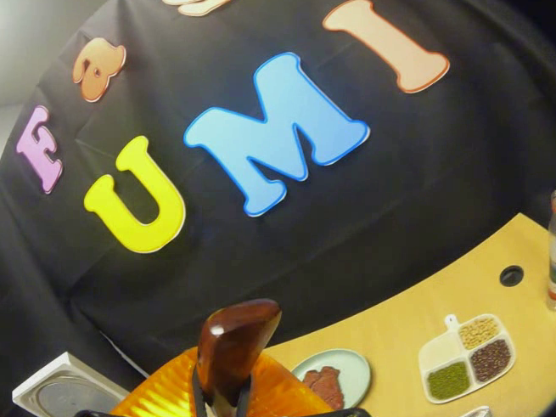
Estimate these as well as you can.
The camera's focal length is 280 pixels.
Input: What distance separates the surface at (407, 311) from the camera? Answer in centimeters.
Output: 51.7 centimeters
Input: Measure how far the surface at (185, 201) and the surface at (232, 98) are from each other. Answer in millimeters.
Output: 320 millimeters
